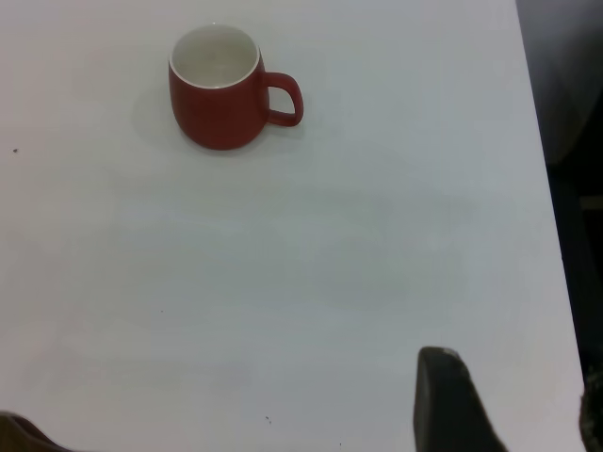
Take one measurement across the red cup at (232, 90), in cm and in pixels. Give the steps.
Real size: about 10.9 cm
Edge pixels: (207, 25), (251, 139)
Size in the image = sqrt((251 - 207)^2 + (139 - 25)^2) = 122 px
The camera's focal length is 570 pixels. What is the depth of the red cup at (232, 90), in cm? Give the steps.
Depth = focal length * real size / size in the image = 570 * 10.9 / 122 = 50.9 cm
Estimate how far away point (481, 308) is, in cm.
48.0
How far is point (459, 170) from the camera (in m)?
0.545
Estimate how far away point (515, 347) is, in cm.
46.4
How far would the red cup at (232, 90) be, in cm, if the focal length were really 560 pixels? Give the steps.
Depth = focal length * real size / size in the image = 560 * 10.9 / 122 = 50.0 cm
